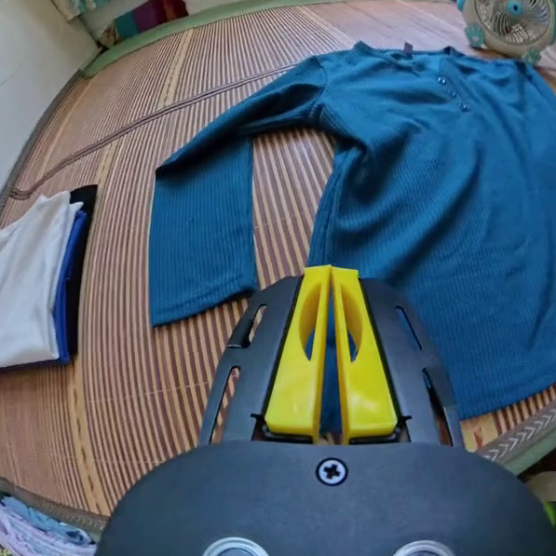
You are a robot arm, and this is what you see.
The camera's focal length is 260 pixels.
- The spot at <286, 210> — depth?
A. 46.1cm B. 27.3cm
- B
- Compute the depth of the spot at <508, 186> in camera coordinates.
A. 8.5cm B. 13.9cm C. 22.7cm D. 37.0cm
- C
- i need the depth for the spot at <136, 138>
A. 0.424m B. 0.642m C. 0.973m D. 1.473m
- A
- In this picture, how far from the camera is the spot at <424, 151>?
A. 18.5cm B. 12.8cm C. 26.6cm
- C
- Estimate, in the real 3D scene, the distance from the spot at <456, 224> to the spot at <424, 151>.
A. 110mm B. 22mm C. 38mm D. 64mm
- A
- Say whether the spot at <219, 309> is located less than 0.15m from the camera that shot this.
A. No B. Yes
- A
